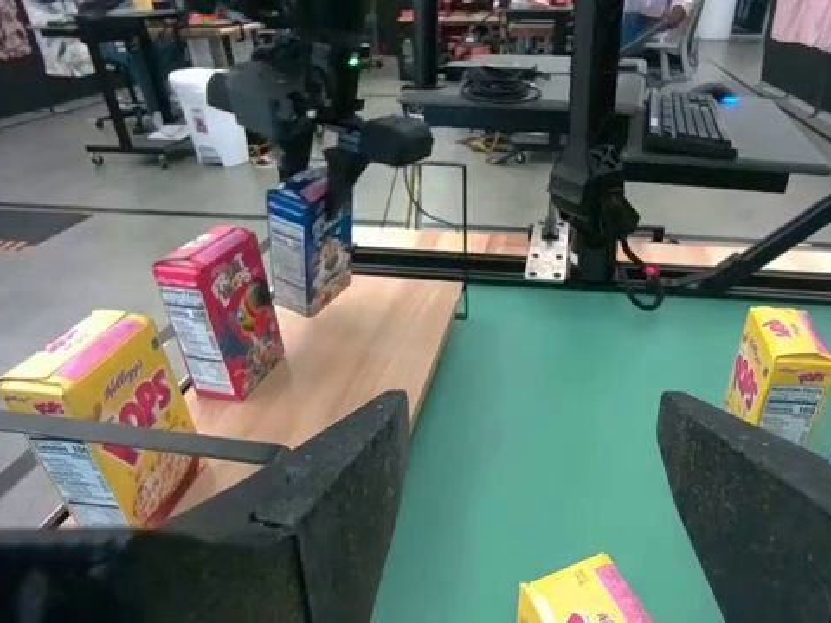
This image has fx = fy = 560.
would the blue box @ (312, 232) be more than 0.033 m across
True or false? True
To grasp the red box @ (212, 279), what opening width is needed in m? 0.078 m
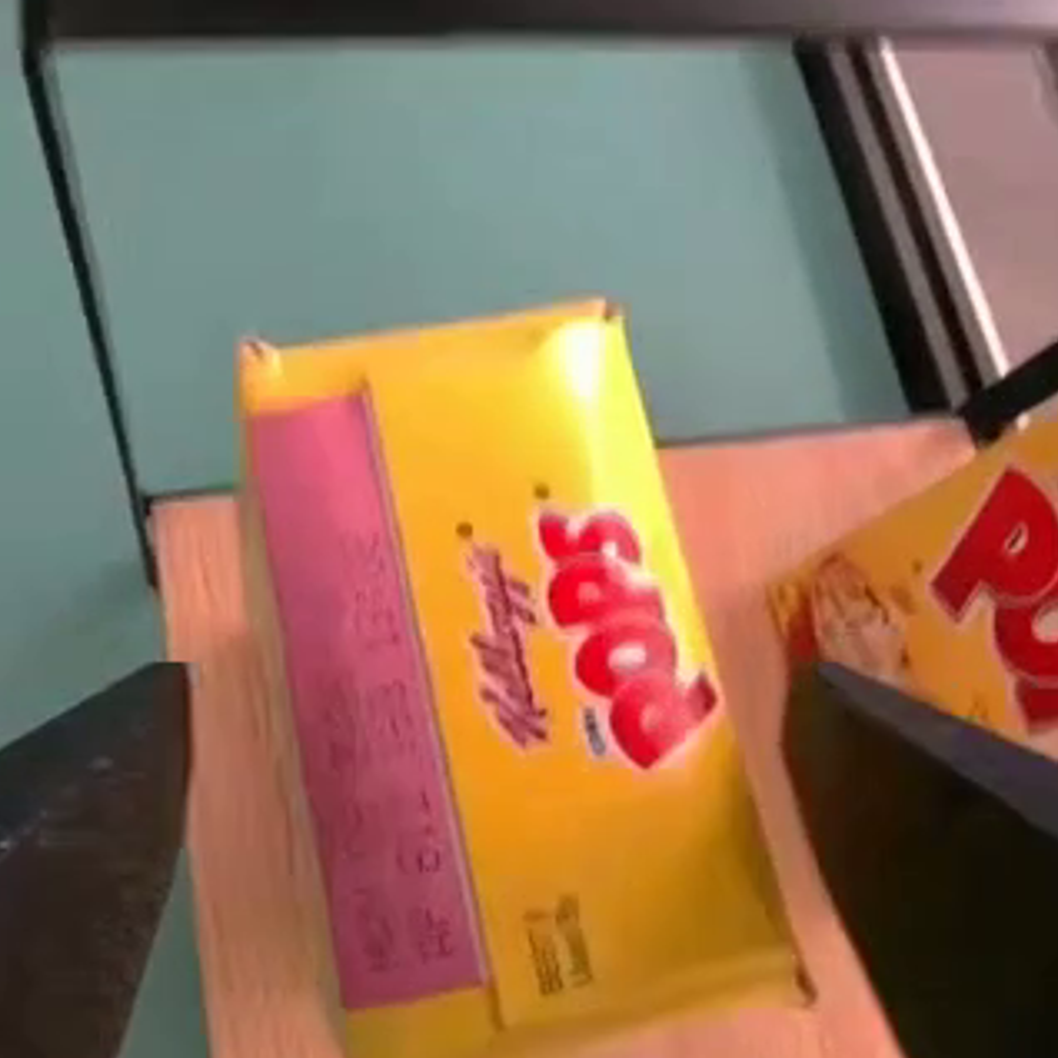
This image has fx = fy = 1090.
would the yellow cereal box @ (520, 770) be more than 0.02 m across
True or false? True
